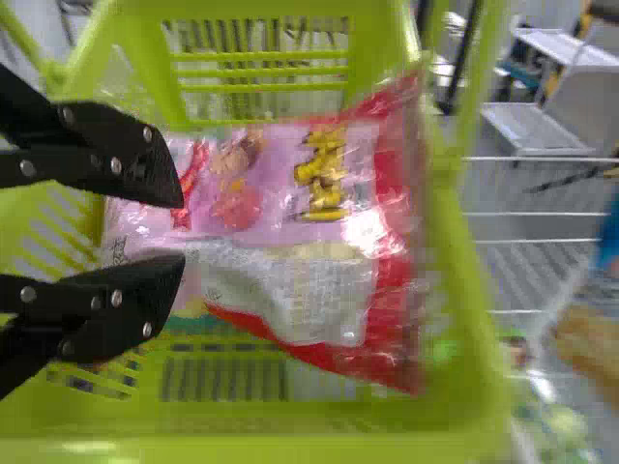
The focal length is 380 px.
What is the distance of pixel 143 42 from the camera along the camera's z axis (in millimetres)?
342

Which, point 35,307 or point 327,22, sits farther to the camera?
point 327,22

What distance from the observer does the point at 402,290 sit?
0.652 ft

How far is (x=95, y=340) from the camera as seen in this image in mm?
120

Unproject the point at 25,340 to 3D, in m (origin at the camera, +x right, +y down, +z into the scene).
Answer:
(-0.080, 0.031, 0.104)

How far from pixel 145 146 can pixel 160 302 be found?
6.2 cm

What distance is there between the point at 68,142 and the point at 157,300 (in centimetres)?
6.5

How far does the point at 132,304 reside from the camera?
5.34 inches

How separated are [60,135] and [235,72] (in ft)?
1.003

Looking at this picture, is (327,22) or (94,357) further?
(327,22)

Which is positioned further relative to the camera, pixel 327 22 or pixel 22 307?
pixel 327 22

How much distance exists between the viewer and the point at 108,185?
13.5 centimetres

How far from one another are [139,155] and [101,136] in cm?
1.9

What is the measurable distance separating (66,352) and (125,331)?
0.078 feet

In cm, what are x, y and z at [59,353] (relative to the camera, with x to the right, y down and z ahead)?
(-7.4, 3.6, 10.9)

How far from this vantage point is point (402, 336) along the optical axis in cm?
19.5

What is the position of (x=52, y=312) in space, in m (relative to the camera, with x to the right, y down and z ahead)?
(-0.073, 0.023, 0.106)

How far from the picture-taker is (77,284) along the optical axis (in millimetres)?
116

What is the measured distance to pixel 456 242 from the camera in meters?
0.178

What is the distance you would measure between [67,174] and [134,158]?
32 mm

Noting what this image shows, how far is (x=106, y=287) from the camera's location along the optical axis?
12.4 centimetres
